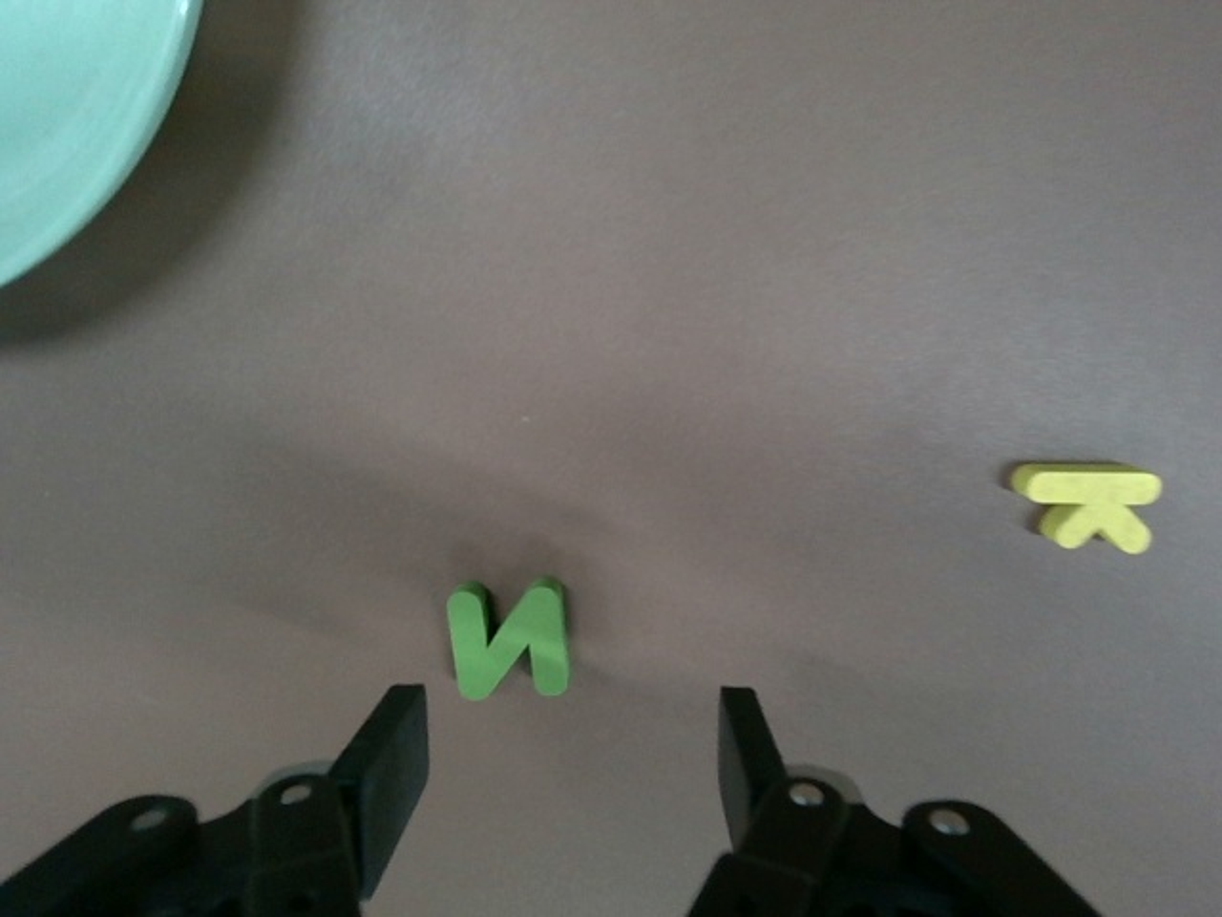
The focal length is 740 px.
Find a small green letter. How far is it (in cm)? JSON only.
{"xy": [531, 629], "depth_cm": 19.5}
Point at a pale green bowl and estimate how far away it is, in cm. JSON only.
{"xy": [90, 67], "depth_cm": 16.2}
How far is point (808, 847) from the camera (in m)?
0.099
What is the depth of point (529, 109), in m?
0.170
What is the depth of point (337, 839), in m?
0.097
